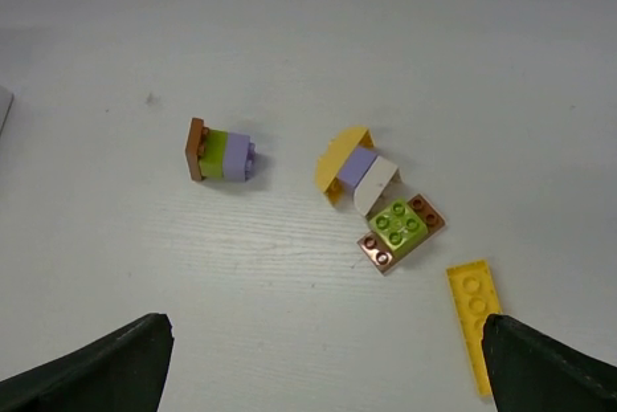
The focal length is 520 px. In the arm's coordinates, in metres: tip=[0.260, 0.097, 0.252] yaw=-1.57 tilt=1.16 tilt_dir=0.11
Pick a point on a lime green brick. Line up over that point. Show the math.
Lime green brick: at (397, 224)
Going straight down, the gripper lands at: (410, 377)
Offset right in the picture ≈ -0.001 m
Offset up in the picture ≈ 0.109 m
Picture right, in the arm's axes = (cos(yaw), sin(yaw)) = (cos(-1.57), sin(-1.57)) = (0.001, -1.000)
Picture up, in the arm's axes = (-sin(yaw), cos(yaw)) = (1.000, 0.001)
Move = offset right × picture right + offset up × picture up = -0.001 × (0.001, -1.000) + 0.109 × (1.000, 0.001) = (0.109, 0.001) m
New position = tip + move = (0.260, 0.097) + (0.109, 0.001) = (0.369, 0.098) m
Distance to move = √(0.109² + 0.001²) = 0.109 m
Lined up already (within 0.02 m)? 0.109 ≥ 0.02, so no
